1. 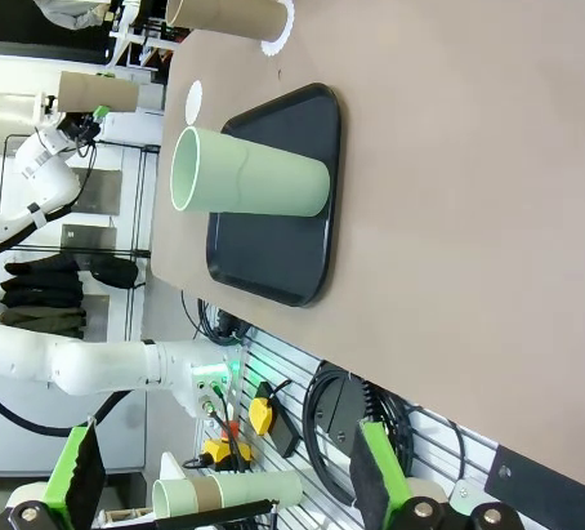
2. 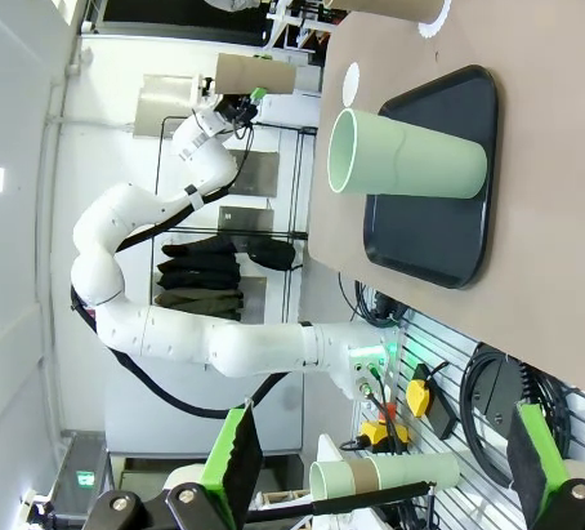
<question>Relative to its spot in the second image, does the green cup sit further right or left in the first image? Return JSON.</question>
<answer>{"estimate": "left"}</answer>
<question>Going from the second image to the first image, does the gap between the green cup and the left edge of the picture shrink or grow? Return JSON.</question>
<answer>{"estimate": "shrink"}</answer>
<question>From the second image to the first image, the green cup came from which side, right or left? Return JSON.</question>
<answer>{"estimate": "right"}</answer>
